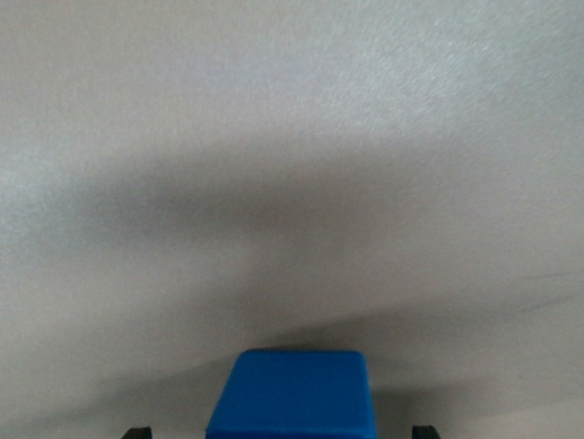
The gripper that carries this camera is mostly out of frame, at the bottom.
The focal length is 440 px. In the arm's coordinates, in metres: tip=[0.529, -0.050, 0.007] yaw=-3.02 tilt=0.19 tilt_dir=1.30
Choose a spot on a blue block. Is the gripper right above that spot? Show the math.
Blue block: pixel (290, 430)
Spot straight below the gripper: (281, 432)
Gap right in the picture ~ 0.008 m
Gap up in the picture ~ 0.026 m
Picture right, in the arm's axes = (cos(yaw), sin(yaw)) = (cos(-3.02), sin(-3.02)) = (-0.993, -0.121)
Picture up, in the arm's axes = (-sin(yaw), cos(yaw)) = (0.121, -0.993)
Move = gap right * picture right + gap up * picture up = 0.008 * (-0.993, -0.121) + 0.026 * (0.121, -0.993) = (-0.005, -0.027) m
New position = tip + move = (0.529, -0.050) + (-0.005, -0.027) = (0.524, -0.077) m
Distance to move = sqrt((-0.005)**2 + (-0.027)**2) = 0.027 m
Lined up (within 0.02 m)? 0.027 >= 0.02, so no
